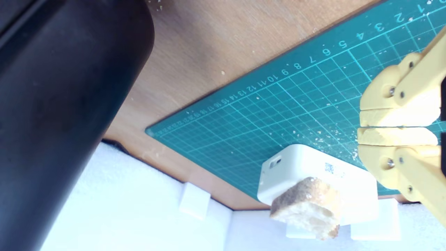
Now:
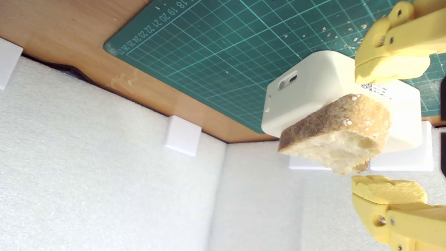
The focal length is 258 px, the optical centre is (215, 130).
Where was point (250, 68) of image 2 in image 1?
[249, 151]
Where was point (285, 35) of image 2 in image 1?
[270, 133]
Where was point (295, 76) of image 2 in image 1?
[280, 159]
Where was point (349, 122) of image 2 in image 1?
[310, 196]
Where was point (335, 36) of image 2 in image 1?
[302, 136]
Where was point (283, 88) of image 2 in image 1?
[272, 167]
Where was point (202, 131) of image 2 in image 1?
[211, 197]
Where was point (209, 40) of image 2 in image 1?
[219, 132]
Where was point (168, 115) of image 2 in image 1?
[183, 182]
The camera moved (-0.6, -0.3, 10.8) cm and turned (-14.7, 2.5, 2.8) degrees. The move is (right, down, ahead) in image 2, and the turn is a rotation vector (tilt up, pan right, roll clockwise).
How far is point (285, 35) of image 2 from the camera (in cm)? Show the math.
Same point in image 1: (270, 133)
Lens distortion: small
Corrected for the turn = (270, 133) rotated by (14.7, -2.5, -2.8) degrees = (258, 63)
Disparity in y = 63 - 35 = 28 px
Pixels from centre = 63 - 130 = -67 px
Depth = (focal length * move down - pixels from centre * move ahead) / disparity = (258 * (-0.3) - (-67) * 10.8) / 28 = (-77.4 - (-723.6)) / 28 = 646.2 / 28 = 23.1 cm
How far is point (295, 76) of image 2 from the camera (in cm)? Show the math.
Same point in image 1: (280, 159)
Lens distortion: small
Corrected for the turn = (280, 159) rotated by (14.7, -2.5, -2.8) degrees = (268, 90)
Disparity in x = 268 - 295 = -27 px
Pixels from centre = 268 - 215 = 53 px
Depth = (focal length * move right - pixels from centre * move ahead) / disparity = (258 * (-0.6) - 53 * 10.8) / (-27) = (-154.8 - 572.4) / (-27) = -727.2 / (-27) = 26.9 cm
